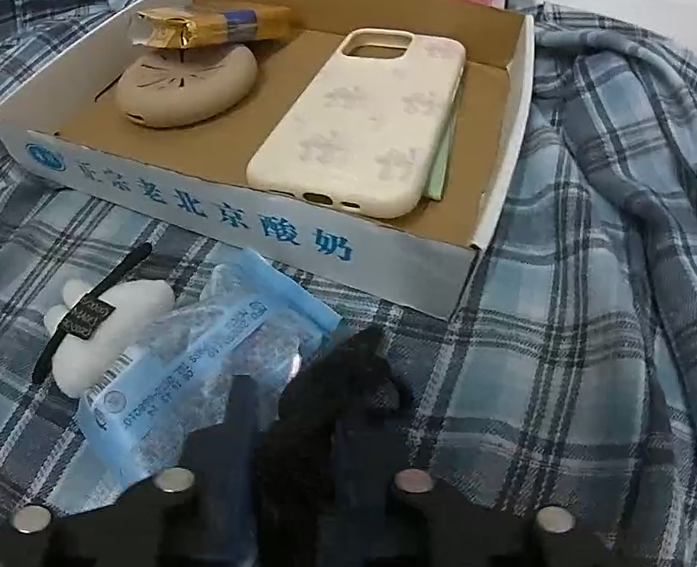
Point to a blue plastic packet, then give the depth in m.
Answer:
(209, 371), 0.118 m

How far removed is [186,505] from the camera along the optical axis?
0.233 ft

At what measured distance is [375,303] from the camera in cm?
16.2

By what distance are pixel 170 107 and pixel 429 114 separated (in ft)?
0.415

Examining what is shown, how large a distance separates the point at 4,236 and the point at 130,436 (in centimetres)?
15.4

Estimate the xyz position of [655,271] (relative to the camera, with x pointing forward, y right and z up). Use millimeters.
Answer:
(154, 120, 4)

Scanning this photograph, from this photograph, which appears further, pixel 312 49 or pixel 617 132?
pixel 312 49

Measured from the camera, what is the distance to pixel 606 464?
11.9cm

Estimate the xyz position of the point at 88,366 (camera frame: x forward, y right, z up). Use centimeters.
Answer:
(11.4, -7.1, -2.3)

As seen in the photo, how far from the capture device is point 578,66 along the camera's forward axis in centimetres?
20.8

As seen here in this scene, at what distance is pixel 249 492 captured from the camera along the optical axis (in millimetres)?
80

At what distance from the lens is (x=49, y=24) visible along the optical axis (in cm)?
32.0

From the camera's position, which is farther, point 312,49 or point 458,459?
point 312,49

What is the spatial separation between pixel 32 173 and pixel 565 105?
0.930 feet

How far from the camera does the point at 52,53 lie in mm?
293

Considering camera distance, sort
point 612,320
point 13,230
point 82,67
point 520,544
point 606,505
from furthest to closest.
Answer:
point 82,67 > point 13,230 > point 612,320 > point 606,505 > point 520,544

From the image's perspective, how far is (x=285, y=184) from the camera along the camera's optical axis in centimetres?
17.7

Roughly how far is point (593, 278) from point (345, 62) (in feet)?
0.538

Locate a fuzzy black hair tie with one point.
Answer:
(325, 410)
